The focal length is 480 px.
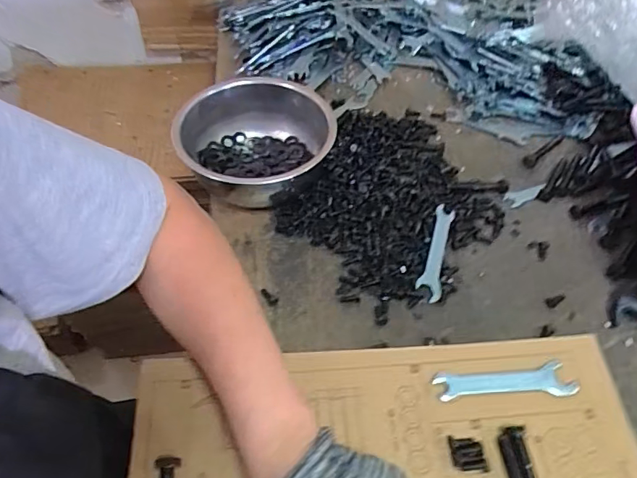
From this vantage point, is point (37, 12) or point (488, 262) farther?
point (37, 12)

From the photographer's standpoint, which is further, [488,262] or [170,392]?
[488,262]

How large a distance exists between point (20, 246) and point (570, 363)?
1.335ft

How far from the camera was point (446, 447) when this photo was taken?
36.1 cm

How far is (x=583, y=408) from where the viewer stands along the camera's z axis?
14.97 inches

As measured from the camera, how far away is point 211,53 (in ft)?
2.899

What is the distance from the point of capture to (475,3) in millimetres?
752

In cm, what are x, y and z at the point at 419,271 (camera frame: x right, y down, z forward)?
(10.2, 3.3, 48.4)

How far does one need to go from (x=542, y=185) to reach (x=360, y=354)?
331 mm

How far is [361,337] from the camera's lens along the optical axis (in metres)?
0.447

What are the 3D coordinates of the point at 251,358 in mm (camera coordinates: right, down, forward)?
(-44, 79, 316)

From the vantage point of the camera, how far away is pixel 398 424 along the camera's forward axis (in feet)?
1.212

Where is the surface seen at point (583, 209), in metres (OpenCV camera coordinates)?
(0.302, -0.033, 0.549)

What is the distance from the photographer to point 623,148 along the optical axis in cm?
61.4

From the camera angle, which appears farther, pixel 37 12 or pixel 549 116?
pixel 37 12

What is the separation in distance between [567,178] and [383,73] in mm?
297

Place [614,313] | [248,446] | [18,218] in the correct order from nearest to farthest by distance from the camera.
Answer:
[18,218] → [248,446] → [614,313]

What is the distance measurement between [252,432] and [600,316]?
0.358 m

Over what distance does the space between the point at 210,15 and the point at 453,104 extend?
44.2 centimetres

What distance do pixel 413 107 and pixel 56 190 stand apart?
495 millimetres

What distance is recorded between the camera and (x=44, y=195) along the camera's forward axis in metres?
0.263

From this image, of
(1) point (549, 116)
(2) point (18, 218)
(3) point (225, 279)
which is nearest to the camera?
(2) point (18, 218)

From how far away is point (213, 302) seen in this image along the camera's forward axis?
1.077ft
